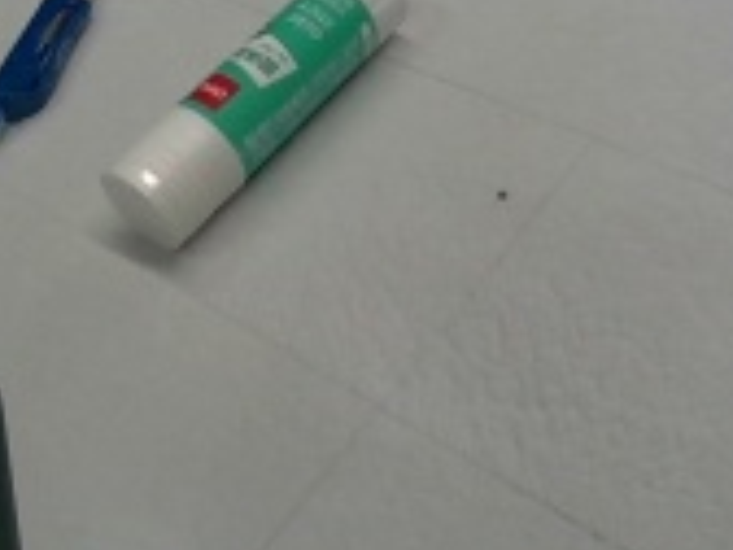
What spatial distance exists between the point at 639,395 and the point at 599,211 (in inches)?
2.02

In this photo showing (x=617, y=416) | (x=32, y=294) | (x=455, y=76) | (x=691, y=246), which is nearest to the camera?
(x=617, y=416)

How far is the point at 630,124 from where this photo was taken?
246 millimetres

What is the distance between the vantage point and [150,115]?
0.280m

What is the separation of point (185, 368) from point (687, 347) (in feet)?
0.375

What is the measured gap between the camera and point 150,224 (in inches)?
9.31

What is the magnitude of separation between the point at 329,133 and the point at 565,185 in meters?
0.066

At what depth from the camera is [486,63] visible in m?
0.269

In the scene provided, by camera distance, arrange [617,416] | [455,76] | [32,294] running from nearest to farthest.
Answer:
[617,416]
[32,294]
[455,76]

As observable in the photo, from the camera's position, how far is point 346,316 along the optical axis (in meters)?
0.225

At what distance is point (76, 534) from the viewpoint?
0.665 feet

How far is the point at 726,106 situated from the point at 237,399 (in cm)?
14.4

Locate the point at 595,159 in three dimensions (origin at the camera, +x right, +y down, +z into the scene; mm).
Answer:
(58, -29, 241)

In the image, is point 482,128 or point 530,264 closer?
point 530,264

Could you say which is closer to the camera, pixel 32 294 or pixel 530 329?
pixel 530 329

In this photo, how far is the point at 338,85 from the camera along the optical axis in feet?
0.852

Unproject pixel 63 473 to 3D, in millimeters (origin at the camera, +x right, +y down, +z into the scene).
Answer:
(-68, 45, 213)

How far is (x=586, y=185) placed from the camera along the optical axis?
23.6 centimetres

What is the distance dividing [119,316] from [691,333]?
0.136 meters

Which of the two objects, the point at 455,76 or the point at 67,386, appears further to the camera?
the point at 455,76

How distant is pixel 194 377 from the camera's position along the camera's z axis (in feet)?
0.730

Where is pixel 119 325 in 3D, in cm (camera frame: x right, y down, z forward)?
(-6.0, 1.3, 23.5)

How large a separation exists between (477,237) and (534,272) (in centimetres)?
1.7
